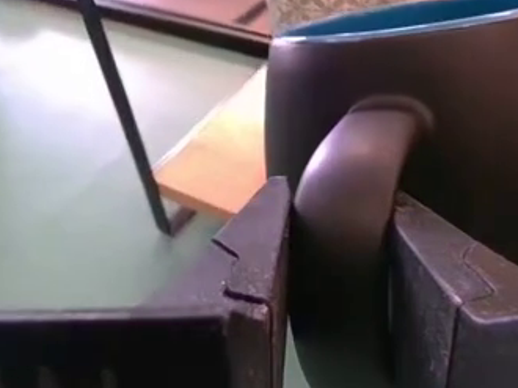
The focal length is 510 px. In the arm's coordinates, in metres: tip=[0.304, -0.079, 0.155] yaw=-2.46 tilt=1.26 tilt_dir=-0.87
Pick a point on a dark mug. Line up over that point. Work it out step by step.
Dark mug: at (465, 137)
Where the gripper would land: (342, 208)
Gap right in the image ≈ 0.026 m
Gap up in the image ≈ 0.006 m
Image right, in the arm's axes = (cos(yaw), sin(yaw)) = (cos(-2.46), sin(-2.46)) = (-0.777, -0.630)
Image up, in the arm's axes = (-sin(yaw), cos(yaw)) = (0.630, -0.777)
Move = gap right × image right + gap up × image up = 0.026 × (-0.777, -0.630) + 0.006 × (0.630, -0.777) = (-0.016, -0.021) m
Goal = tip + move = (0.304, -0.079) + (-0.016, -0.021) = (0.288, -0.100) m
Length of the move = √((-0.016)² + (-0.021)²) = 0.026 m
Lined up already (within 0.02 m)? 0.026 ≥ 0.02, so no
